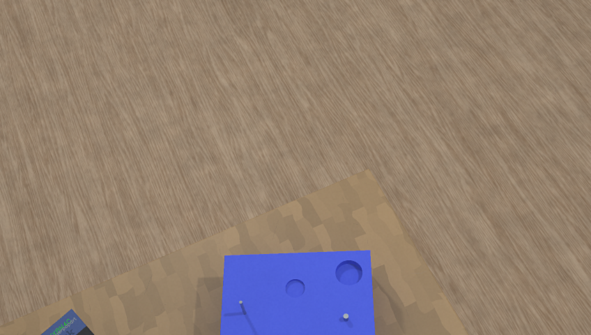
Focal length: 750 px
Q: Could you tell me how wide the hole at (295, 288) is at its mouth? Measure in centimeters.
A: 2.7 centimeters.
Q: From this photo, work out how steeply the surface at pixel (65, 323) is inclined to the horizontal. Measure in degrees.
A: 0°.
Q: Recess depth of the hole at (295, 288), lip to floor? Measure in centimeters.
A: 0.4 centimeters.
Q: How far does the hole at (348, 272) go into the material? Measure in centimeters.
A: 1.1 centimeters.
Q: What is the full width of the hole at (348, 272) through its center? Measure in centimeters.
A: 3.8 centimeters.
